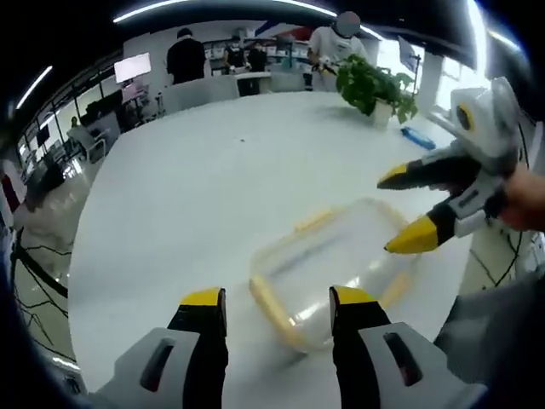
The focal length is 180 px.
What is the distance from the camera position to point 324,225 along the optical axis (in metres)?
0.27

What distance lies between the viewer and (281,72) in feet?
6.72

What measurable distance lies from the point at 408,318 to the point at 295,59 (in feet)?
16.41

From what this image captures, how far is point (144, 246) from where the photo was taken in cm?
22.6

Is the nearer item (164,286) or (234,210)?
(164,286)

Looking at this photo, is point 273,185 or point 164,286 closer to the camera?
point 164,286

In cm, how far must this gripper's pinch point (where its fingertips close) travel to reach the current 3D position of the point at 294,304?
9.3

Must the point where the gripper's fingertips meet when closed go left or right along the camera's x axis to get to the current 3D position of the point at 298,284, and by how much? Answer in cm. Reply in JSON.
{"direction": "right", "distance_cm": 2.8}

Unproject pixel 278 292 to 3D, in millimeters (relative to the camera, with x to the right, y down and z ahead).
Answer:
(0, 105, 197)

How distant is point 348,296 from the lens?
0.305 feet

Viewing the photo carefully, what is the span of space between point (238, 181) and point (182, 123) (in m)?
0.52

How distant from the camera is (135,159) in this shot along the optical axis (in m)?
0.43

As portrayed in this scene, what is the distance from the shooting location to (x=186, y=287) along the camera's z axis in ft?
0.63

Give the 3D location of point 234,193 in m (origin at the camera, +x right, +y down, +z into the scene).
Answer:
(-0.077, -0.019, 0.316)

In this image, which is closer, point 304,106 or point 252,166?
point 252,166

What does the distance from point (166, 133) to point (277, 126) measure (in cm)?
42.5

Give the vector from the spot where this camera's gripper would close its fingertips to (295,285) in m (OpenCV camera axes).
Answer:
(0.023, 0.048, 0.080)

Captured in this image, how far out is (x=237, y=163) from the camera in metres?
0.39

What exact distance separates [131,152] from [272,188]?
56.0 cm

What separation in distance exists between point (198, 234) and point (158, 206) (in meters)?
0.12

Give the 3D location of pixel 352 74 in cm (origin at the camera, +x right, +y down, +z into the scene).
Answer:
(30.2, -52.1, 53.9)

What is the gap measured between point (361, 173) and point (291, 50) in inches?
164.42

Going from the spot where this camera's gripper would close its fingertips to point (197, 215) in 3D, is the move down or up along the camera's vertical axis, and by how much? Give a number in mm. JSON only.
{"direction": "up", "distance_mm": 32}

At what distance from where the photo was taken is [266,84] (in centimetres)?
277.7

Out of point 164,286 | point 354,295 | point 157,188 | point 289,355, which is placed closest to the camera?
point 354,295

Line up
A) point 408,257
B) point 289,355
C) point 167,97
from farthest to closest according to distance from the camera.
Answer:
point 167,97
point 408,257
point 289,355

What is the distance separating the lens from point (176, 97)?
74.3 centimetres
